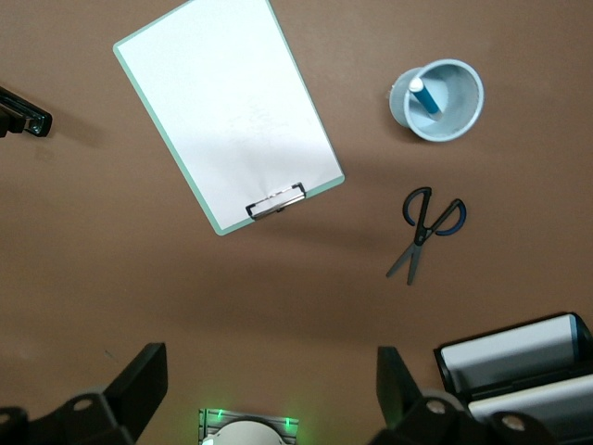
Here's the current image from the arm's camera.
Q1. When you look at this picture and think about how far things are from the camera, which would you say is nearer, point (22, 257) or point (260, 128)?
A1. point (260, 128)

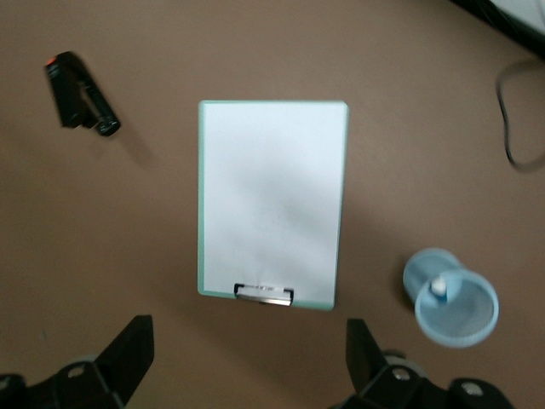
Q2. When you look at this picture and think about how far things are from the camera, which would you say is nearer, point (152, 31) or point (29, 331)?
A2. point (152, 31)

